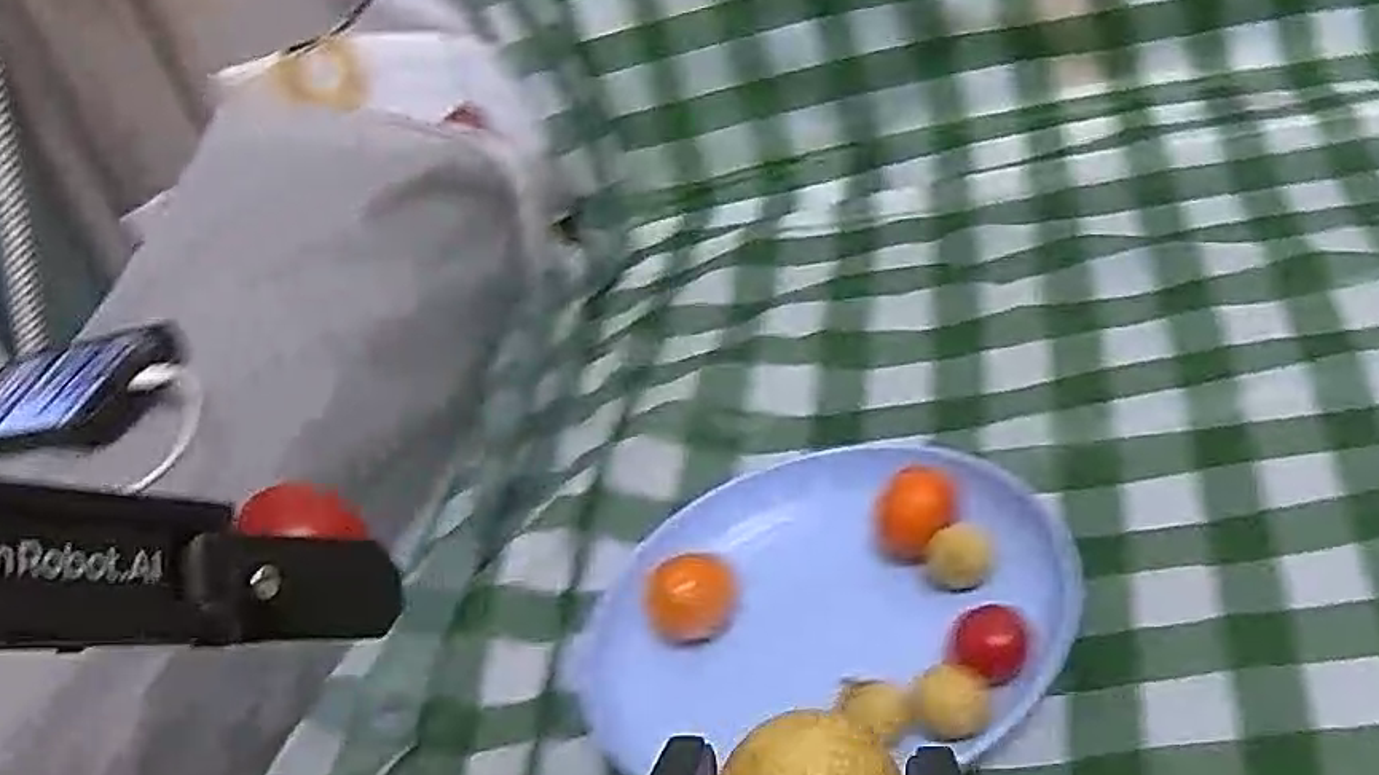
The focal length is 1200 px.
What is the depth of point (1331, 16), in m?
0.69
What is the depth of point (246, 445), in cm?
49.4
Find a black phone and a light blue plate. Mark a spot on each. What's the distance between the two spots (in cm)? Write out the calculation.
Black phone: at (74, 393), depth ≈ 47.3 cm
Light blue plate: at (826, 608), depth ≈ 49.0 cm
Offset in the image plane ≈ 35.7 cm
Depth offset = 49.0 - 47.3 = 1.7 cm
Distance = sqrt(offset in the image plane^2 + depth offset^2) = sqrt(35.7^2 + 1.7^2) = 35.7 cm
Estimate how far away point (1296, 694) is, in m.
0.39
